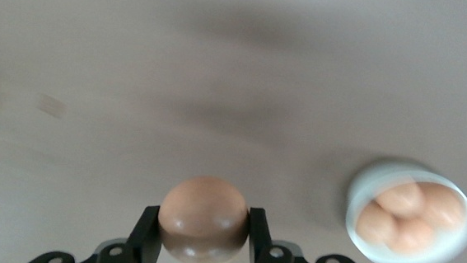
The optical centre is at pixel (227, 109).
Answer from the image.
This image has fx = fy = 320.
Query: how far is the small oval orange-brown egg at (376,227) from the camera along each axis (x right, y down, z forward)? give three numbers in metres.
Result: (0.157, 0.125, 0.333)
